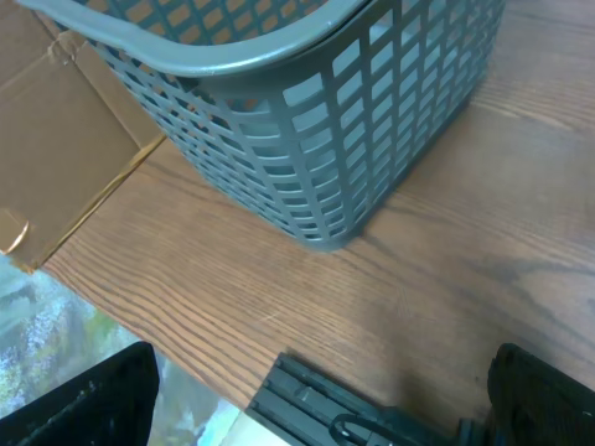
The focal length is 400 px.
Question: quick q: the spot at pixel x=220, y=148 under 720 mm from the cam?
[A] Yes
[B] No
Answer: [A]

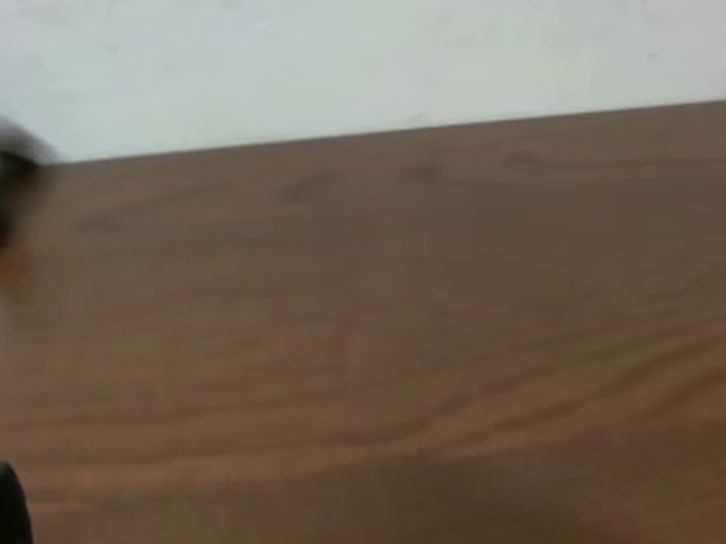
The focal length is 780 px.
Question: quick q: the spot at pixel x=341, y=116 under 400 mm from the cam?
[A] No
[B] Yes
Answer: [A]

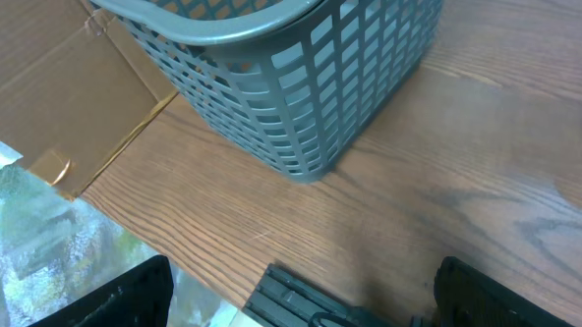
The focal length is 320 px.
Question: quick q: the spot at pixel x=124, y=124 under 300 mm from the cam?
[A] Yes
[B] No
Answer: [B]

